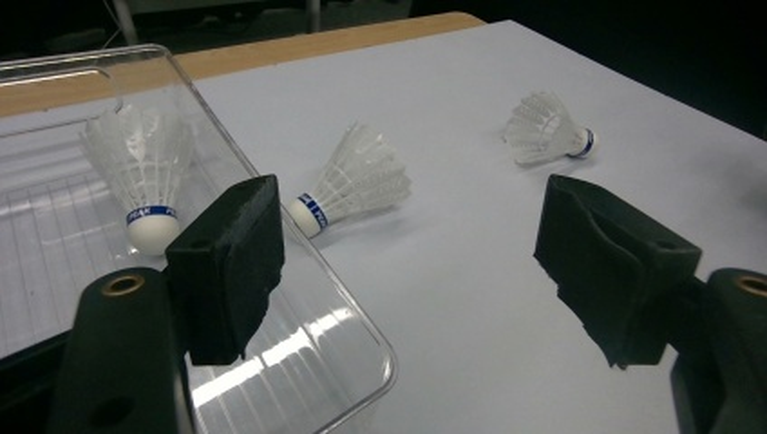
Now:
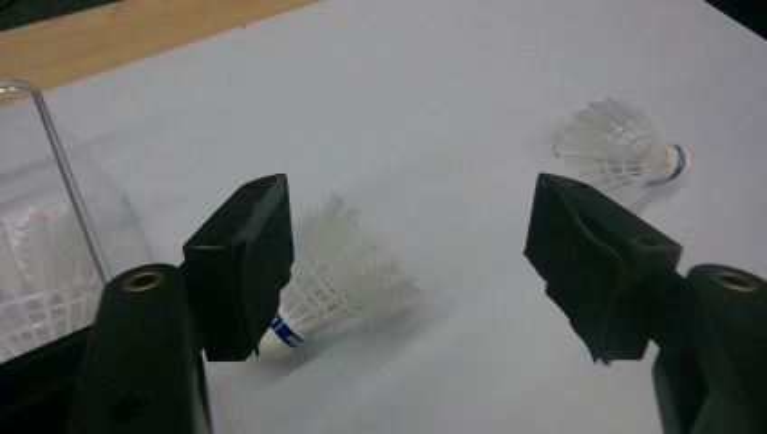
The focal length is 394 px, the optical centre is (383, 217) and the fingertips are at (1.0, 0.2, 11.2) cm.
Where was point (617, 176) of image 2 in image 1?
[549, 154]
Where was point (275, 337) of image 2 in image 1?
[309, 211]
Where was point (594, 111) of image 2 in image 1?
[525, 106]
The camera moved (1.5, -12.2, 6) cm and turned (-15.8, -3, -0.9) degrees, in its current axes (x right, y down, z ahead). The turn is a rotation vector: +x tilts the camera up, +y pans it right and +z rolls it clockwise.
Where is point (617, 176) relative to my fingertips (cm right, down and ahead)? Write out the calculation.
In image 1: (549, 154)
Lens distortion: small
Without the rotation = (549, 154) rotated by (15.8, 3, 0.9) degrees = (592, 34)
Disparity in y = 34 − 176 = -142 px
Pixels from centre = 34 − 217 = -183 px
Depth = (focal length × move down − pixels from centre × move ahead) / disparity = (394 × (-12.2) − (-183) × 6) / (-142) = (-4806.8 − (-1098)) / (-142) = -3708.8 / (-142) = 26.1 cm
Right of the camera = (x − centre x) × depth / focal length = (617 − 383) × 26.1 / 394 = 15.5 cm
Down from the camera = (y − centre y) × depth / focal length = (176 − 217) × 26.1 / 394 = -2.7 cm
Offset = (right, down, depth) − fingertips = (15.5, -2.7, 26.1) − (1.0, 0.2, 11.2) = (14.5, -2.9, 14.9) cm
Between the fingers? no
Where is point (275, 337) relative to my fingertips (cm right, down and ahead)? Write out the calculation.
In image 1: (309, 211)
Lens distortion: small
Without the rotation = (309, 211) rotated by (15.8, 3, 0.9) degrees = (329, 98)
Disparity in y = 98 − 337 = -239 px
Pixels from centre = 98 − 217 = -119 px
Depth = (focal length × move down − pixels from centre × move ahead) / disparity = (394 × (-12.2) − (-119) × 6) / (-239) = (-4806.8 − (-714)) / (-239) = -4092.8 / (-239) = 17.1 cm
Right of the camera = (x − centre x) × depth / focal length = (275 − 383) × 17.1 / 394 = -4.7 cm
Down from the camera = (y − centre y) × depth / focal length = (337 − 217) × 17.1 / 394 = 5.2 cm
Offset = (right, down, depth) − fingertips = (-4.7, 5.2, 17.1) − (1.0, 0.2, 11.2) = (-5.7, 5.0, 5.9) cm
Between the fingers? no
